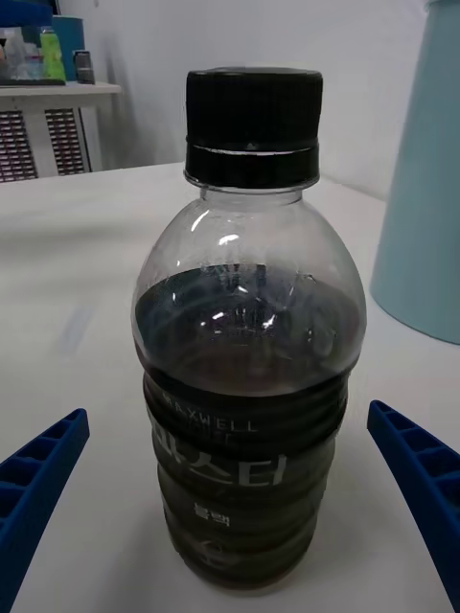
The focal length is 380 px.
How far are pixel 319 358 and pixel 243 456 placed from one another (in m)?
0.034

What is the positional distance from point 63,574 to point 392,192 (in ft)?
1.084

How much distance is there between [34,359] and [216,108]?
25.5 cm

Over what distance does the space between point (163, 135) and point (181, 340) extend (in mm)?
1486

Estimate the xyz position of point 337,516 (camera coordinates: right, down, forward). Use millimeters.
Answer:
(54, 101, 181)

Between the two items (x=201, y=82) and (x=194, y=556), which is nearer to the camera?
(x=201, y=82)

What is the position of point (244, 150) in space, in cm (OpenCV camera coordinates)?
(0.4, -3.4, 8.0)

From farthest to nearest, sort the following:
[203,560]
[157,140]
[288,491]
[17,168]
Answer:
1. [17,168]
2. [157,140]
3. [203,560]
4. [288,491]

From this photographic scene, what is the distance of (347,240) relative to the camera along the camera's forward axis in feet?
1.522

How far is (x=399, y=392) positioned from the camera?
250 millimetres

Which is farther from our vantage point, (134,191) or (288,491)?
(134,191)

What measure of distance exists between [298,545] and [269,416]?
88 millimetres

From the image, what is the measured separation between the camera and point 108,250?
17.17 inches

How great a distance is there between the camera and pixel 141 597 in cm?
15.3

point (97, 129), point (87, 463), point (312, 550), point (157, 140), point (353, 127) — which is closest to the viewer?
point (312, 550)

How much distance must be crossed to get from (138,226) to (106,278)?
145 millimetres

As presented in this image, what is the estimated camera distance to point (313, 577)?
0.159 m

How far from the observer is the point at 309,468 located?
11.5 cm

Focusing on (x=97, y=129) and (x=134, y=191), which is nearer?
(x=134, y=191)

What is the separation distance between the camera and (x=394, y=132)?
1.818 ft

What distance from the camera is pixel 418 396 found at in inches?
9.71

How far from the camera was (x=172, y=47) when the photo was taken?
112.7 centimetres

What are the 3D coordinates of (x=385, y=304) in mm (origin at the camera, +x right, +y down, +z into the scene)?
(141, -5, 331)
